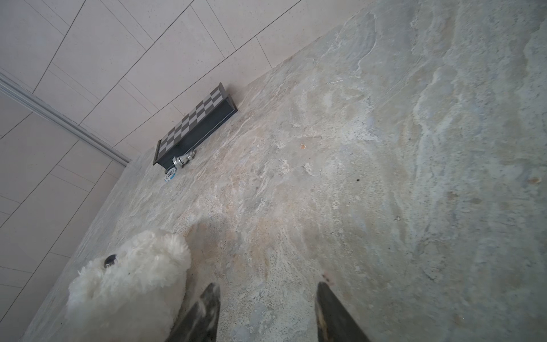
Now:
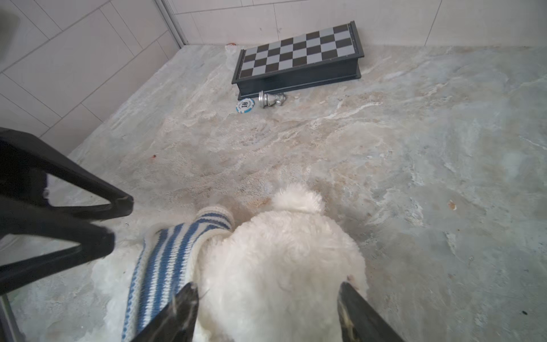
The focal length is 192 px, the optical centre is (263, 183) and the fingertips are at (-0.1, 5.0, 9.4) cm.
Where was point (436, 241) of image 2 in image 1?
[299, 174]
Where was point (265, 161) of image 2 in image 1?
[188, 201]
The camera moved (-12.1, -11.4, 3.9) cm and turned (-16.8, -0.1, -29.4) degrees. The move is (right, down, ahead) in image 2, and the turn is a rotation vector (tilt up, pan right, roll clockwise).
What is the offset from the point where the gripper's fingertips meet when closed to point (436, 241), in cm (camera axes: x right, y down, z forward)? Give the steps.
In image 1: (299, 174)
Lens distortion: small
Without the rotation = (299, 174) rotated by (16.8, 0.1, 29.4) degrees = (315, 138)
Parallax in x = 315 - 436 = -121 px
Pixels from centre = 315 - 263 = 52 px
Depth = (focal length * move right - pixels from centre * move ahead) / parallax = (192 * (-12.1) - 52 * 3.9) / (-121) = (-2323.2 - 202.8) / (-121) = -2526 / (-121) = 20.9 cm
Right of the camera ≈ 18.9 cm
Down from the camera ≈ 5.8 cm
Offset = (right, down, depth) - fingertips = (18.9, 5.8, 20.9) - (-0.1, 5.0, 9.4) = (19.0, 0.8, 11.5) cm
Between the fingers? no
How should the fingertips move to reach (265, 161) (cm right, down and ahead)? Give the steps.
In image 1: (188, 201)
Lens distortion: small
Without the rotation = (188, 201) rotated by (16.8, 0.1, 29.4) degrees = (200, 105)
Parallax in x = 200 - 265 = -65 px
Pixels from centre = 200 - 263 = -63 px
Depth = (focal length * move right - pixels from centre * move ahead) / parallax = (192 * (-12.1) - (-63) * 3.9) / (-65) = (-2323.2 - (-245.7)) / (-65) = -2077.5 / (-65) = 32.0 cm
Right of the camera = (x - centre x) * depth / focal length = (265 - 263) * 32.0 / 192 = 0.3 cm
Down from the camera = (y - centre y) * depth / focal length = (161 - 183) * 32.0 / 192 = -3.7 cm
Offset = (right, down, depth) - fingertips = (0.3, -3.7, 32.0) - (-0.1, 5.0, 9.4) = (0.4, -8.7, 22.6) cm
Between the fingers? no
